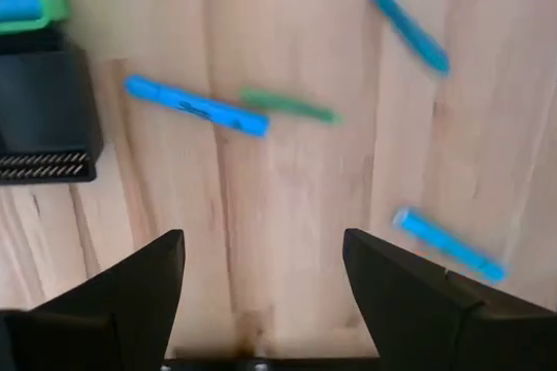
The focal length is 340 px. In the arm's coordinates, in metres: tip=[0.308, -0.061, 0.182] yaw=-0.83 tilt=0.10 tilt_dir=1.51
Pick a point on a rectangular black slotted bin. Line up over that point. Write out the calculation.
Rectangular black slotted bin: at (2, 117)
Going straight down, the gripper lands at: (264, 149)
Gap right in the picture ≈ -0.233 m
Gap up in the picture ≈ 0.029 m
Picture right, in the arm's axes = (cos(yaw), sin(yaw)) = (cos(-0.83), sin(-0.83)) = (0.675, -0.738)
Picture up, in the arm's axes = (-sin(yaw), cos(yaw)) = (0.738, 0.675)
Move = gap right × picture right + gap up × picture up = -0.233 × (0.675, -0.738) + 0.029 × (0.738, 0.675) = (-0.136, 0.192) m
Goal = tip + move = (0.308, -0.061) + (-0.136, 0.192) = (0.172, 0.131) m
Length of the move = √((-0.136)² + 0.192²) = 0.235 m
Already lined up (within 0.02 m)? 0.235 ≥ 0.02, so no
